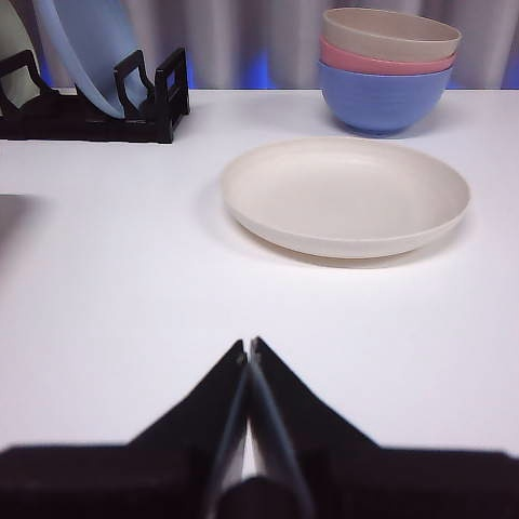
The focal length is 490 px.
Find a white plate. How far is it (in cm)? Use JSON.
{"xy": [333, 197], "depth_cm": 43.3}
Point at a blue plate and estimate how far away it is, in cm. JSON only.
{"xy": [91, 32], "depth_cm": 56.6}
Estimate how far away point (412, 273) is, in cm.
34.7
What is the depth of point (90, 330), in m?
0.30
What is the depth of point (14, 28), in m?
0.63
